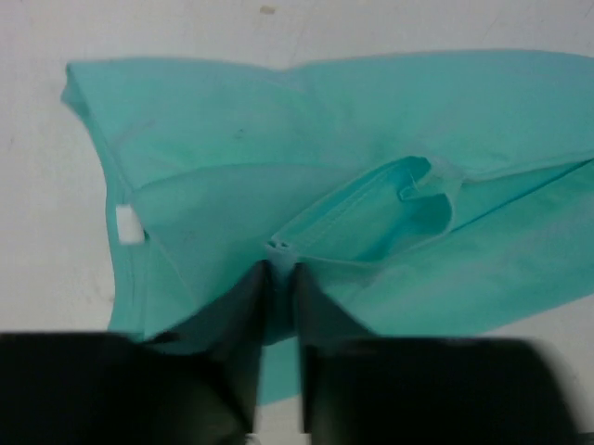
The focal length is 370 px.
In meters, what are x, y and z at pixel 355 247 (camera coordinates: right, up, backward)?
(0.039, -0.014, -0.239)

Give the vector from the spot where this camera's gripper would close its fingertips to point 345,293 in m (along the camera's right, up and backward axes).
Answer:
(0.041, -0.030, -0.109)

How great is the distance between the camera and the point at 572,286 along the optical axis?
31.7cm

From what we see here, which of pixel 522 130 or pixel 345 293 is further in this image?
pixel 522 130

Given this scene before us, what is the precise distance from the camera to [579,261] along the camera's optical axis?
31.2 centimetres

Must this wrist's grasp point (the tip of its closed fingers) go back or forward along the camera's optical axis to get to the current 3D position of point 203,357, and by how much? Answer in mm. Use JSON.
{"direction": "back", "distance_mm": 100}

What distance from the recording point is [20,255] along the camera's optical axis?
0.243 m

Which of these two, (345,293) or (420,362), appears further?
(345,293)

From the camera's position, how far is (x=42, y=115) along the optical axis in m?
0.236

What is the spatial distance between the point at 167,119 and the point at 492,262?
27.0 centimetres

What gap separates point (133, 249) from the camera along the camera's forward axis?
0.825 feet

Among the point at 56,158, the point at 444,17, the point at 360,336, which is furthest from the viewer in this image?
the point at 444,17

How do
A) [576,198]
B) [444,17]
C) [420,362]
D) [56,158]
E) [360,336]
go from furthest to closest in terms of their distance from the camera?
[576,198] → [444,17] → [56,158] → [360,336] → [420,362]

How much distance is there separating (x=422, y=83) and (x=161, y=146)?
7.75 inches

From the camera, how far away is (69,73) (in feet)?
0.777

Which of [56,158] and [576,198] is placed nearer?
[56,158]

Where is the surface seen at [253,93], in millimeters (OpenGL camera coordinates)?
(-29, 94, -255)

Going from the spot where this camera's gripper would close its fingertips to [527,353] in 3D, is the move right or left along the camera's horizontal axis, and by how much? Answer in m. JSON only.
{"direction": "right", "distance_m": 0.026}

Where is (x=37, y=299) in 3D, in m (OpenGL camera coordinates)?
(-0.177, -0.050, -0.247)

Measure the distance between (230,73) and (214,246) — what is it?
12.3 cm

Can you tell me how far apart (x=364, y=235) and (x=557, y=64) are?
22.7cm

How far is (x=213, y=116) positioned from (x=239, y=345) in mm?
209

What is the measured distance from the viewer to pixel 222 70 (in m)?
0.252

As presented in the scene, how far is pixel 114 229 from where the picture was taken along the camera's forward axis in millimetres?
251

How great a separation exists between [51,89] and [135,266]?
0.421 feet

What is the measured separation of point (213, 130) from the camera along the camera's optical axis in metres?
0.252

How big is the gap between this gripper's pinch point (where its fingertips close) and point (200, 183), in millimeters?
115
